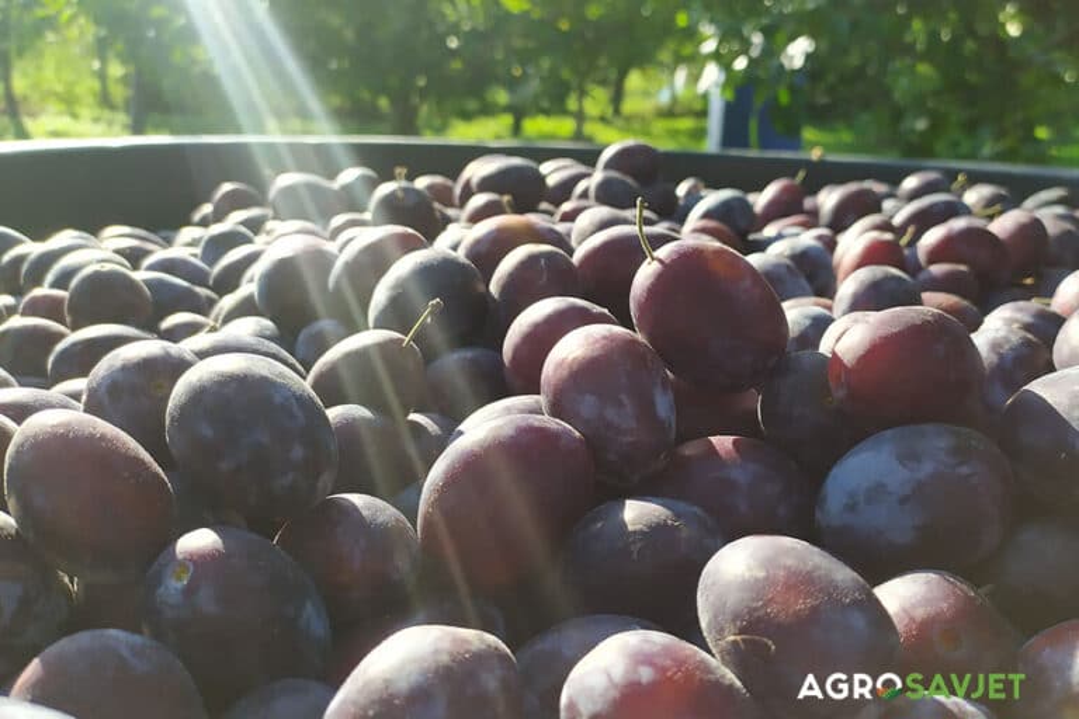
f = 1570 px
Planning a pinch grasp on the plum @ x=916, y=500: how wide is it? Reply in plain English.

Best guess: 1.2 inches.

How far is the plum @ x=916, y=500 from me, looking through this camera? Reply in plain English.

The plum @ x=916, y=500 sits about 13.4 inches away.

